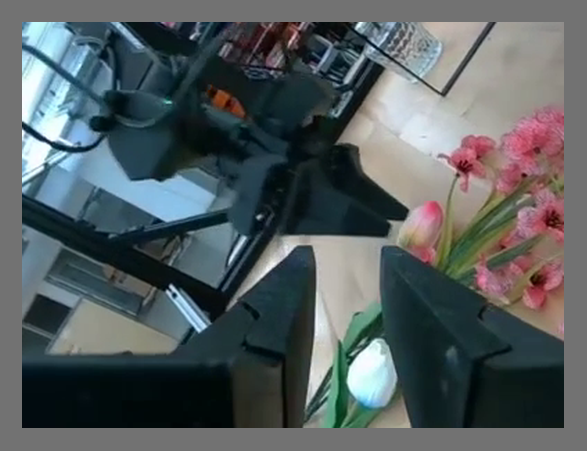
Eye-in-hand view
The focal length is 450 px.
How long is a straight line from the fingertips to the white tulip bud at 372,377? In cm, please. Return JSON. {"estimate_cm": 22.0}
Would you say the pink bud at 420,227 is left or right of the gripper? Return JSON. {"estimate": "right"}
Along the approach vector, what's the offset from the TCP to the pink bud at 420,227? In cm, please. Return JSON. {"estimate_cm": 23.8}
